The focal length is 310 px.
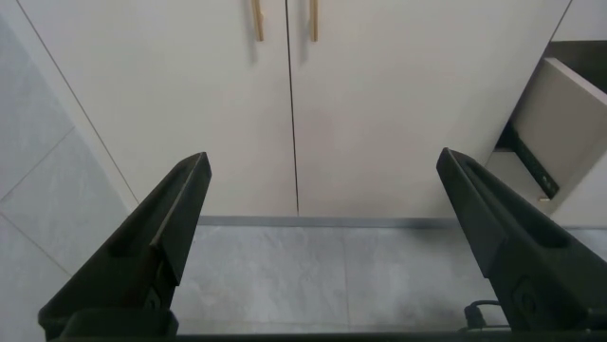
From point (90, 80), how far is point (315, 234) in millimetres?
606

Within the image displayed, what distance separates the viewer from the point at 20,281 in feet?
1.59

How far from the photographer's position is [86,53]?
48.5 cm

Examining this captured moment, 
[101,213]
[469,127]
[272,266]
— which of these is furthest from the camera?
[272,266]

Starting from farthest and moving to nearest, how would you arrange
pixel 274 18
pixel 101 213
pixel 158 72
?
1. pixel 101 213
2. pixel 158 72
3. pixel 274 18

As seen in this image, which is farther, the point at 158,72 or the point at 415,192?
the point at 415,192

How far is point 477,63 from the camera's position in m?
0.49

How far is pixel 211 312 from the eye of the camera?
708mm

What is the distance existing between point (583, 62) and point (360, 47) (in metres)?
0.37

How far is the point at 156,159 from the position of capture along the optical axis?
0.64m

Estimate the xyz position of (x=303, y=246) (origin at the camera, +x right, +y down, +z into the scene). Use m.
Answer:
(-0.004, 0.189, 0.813)

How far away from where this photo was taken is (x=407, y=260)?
30.88 inches

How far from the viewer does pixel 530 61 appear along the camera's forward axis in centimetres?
48.4

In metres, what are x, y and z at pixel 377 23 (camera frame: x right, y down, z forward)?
(0.109, -0.225, 0.448)

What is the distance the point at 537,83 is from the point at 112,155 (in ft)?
2.68

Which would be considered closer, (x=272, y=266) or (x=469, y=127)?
(x=469, y=127)

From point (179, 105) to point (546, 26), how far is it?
605 millimetres

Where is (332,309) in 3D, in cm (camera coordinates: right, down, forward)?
(6.5, 31.0, 70.7)

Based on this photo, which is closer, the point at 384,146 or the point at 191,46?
the point at 191,46

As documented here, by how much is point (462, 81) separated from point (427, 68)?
6.8cm

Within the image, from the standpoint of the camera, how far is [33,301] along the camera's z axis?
510 millimetres

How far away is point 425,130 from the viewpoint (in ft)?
1.90

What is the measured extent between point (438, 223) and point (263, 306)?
0.52m
